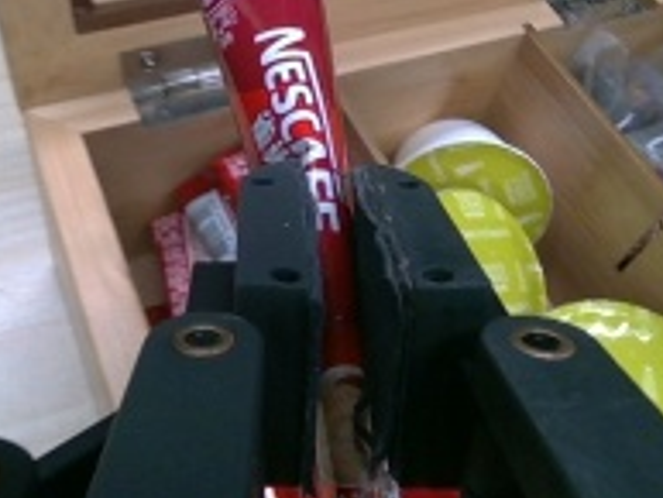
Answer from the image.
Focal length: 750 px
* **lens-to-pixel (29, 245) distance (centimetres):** 24.1
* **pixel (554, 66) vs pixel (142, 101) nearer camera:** pixel (142, 101)
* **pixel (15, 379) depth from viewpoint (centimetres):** 21.7
